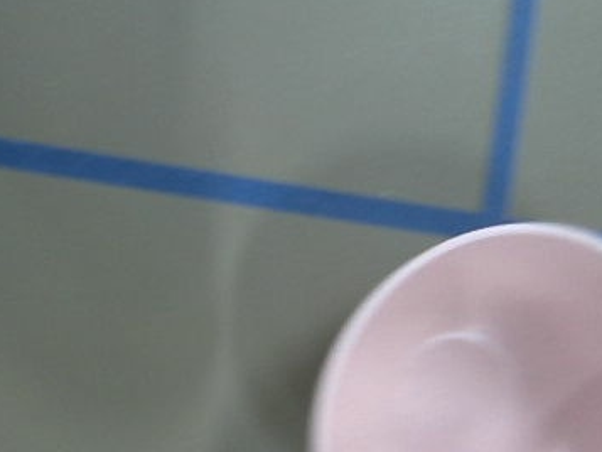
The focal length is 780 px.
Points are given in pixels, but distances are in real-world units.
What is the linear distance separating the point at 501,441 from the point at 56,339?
0.168m

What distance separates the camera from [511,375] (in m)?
0.296

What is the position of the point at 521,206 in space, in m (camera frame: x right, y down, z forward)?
(0.081, -0.007, 0.299)

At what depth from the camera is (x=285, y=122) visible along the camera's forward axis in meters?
0.284

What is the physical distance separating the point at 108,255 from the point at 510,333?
0.148 meters

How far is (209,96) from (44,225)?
74mm

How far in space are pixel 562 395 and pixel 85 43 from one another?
21.5cm

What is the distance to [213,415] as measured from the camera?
274 millimetres

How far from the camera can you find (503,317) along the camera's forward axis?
0.953ft

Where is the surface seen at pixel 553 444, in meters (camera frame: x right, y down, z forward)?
(0.094, 0.081, 0.296)

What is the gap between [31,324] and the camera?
268 millimetres

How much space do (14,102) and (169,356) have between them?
0.344 ft

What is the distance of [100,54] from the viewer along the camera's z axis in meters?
0.275

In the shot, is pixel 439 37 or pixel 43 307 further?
pixel 439 37

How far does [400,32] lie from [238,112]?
0.216 ft

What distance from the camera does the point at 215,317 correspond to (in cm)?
27.6

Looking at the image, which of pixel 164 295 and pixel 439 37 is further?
pixel 439 37

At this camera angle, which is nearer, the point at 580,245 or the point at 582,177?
the point at 580,245

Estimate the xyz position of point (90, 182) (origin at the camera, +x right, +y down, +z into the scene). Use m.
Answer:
(-0.074, -0.015, 0.272)

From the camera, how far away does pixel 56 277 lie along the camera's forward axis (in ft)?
0.883

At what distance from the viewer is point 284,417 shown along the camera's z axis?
280 mm
